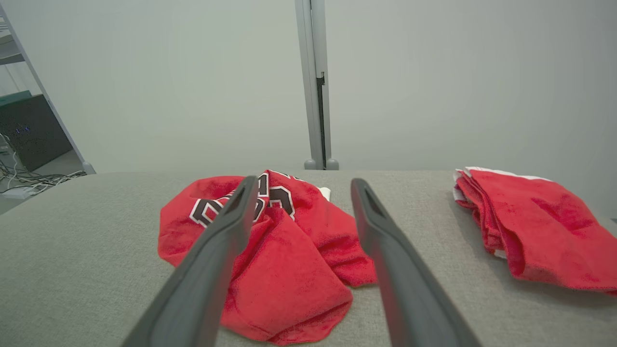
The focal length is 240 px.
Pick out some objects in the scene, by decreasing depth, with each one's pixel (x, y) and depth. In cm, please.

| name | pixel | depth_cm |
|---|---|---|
| red towel | [544, 233] | 20.5 |
| red towel | [287, 286] | 19.2 |

